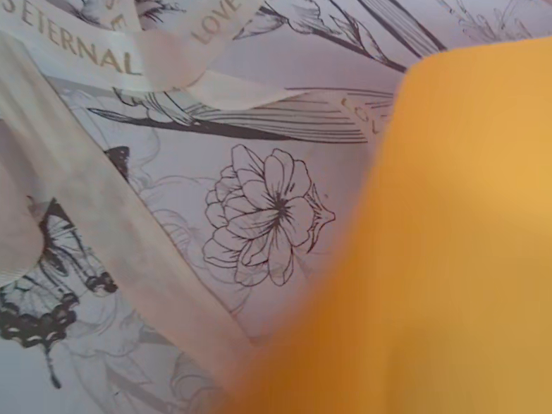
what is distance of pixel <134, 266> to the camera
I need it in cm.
20.0 cm

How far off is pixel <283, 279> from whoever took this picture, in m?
0.207 m

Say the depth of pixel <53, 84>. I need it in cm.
22.9 cm

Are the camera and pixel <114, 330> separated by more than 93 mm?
yep

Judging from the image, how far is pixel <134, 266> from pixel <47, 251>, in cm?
3.0 cm

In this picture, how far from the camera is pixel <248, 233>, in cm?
21.3 cm

